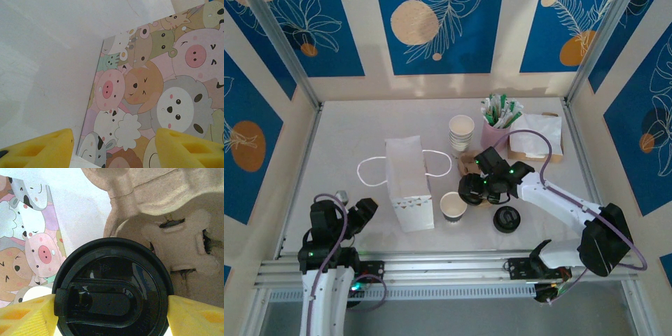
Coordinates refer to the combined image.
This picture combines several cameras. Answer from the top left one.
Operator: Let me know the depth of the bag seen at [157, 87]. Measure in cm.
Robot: 17.3 cm
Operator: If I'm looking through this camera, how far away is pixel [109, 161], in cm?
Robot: 18.0 cm
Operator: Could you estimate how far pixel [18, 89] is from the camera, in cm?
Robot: 15.2 cm
